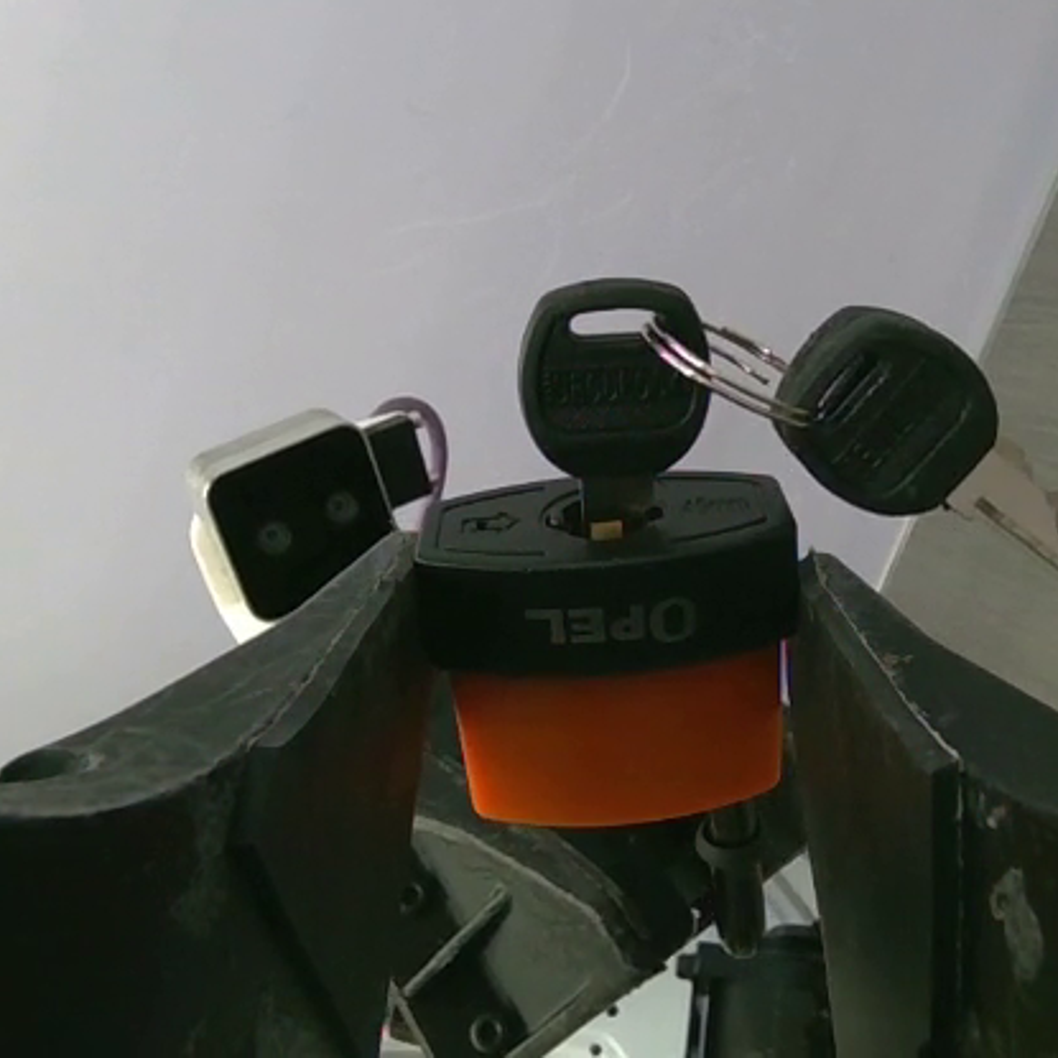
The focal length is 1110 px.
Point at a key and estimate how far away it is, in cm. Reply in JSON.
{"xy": [888, 432], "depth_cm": 13.1}
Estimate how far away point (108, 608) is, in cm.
71.8
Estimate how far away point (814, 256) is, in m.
0.81
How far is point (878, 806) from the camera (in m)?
0.09
